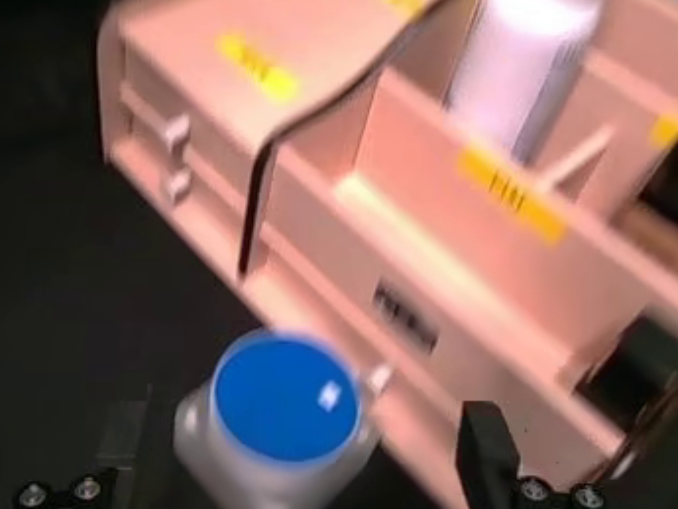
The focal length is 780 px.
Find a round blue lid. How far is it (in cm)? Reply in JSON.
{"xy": [287, 405], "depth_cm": 27.0}
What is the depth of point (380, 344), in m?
0.31
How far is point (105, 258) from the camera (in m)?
0.37
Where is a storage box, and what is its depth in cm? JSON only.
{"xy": [276, 77], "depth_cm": 35.0}
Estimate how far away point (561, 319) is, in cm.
30.4
